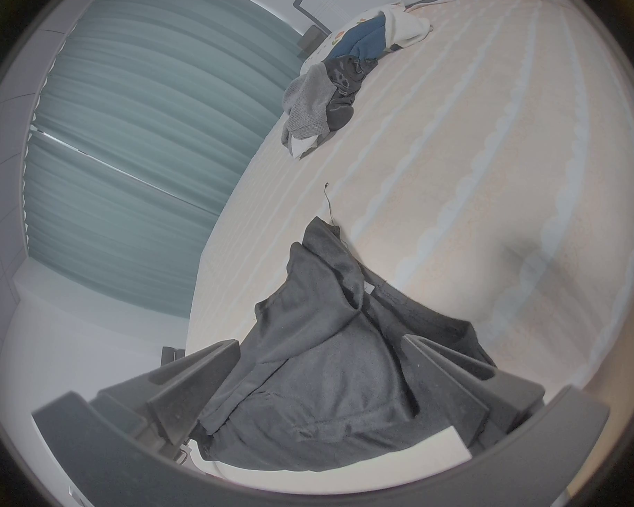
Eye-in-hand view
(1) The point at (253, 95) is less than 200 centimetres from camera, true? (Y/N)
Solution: Y
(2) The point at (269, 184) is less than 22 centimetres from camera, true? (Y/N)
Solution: N
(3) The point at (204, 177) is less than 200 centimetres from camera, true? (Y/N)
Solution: Y
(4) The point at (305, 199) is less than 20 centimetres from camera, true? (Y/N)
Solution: N
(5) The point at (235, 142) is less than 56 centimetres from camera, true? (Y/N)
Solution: N
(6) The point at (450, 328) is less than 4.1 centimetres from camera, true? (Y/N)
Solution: N
